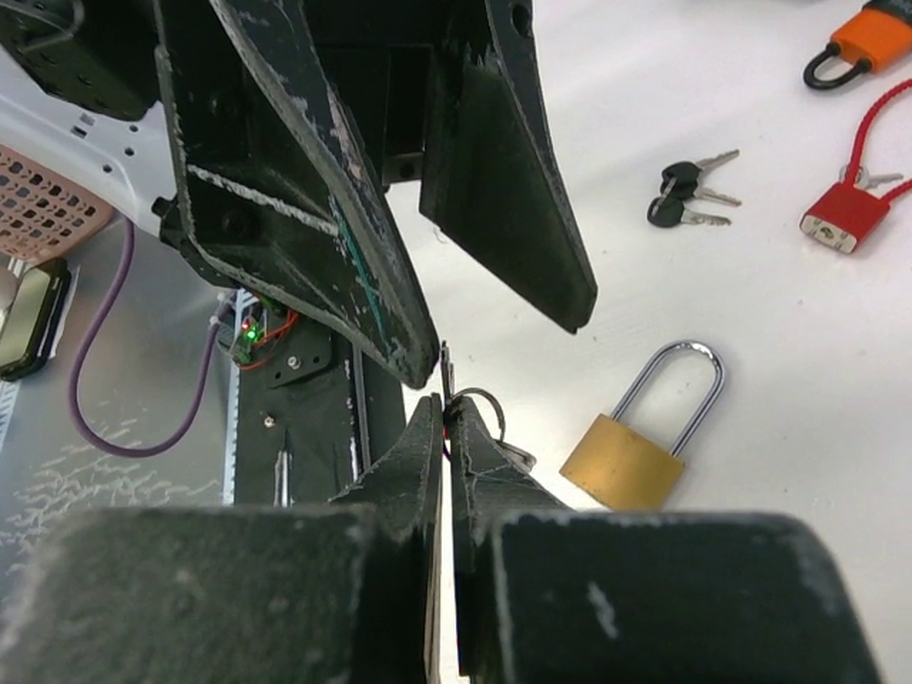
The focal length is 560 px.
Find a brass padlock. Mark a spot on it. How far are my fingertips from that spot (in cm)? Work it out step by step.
Where the fingertips would meet: at (449, 406), depth ≈ 14.9 cm
Brass padlock: at (616, 463), depth ≈ 31.5 cm
Forward = object depth - fingertip depth = 31.5 - 14.9 = 16.6 cm
Right of the fingertips ≈ 9.3 cm
Down from the fingertips ≈ 5.1 cm
Total distance = √(forward² + right² + down²) = √(16.6² + 9.3² + 5.1²) = 19.7 cm
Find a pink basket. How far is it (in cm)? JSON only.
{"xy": [49, 214], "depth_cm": 68.9}
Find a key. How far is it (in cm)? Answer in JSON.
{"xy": [666, 213], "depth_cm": 38.2}
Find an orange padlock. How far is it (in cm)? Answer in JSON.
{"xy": [875, 39], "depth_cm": 35.8}
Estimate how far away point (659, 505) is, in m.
0.30
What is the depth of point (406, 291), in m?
0.11
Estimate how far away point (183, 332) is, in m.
0.57
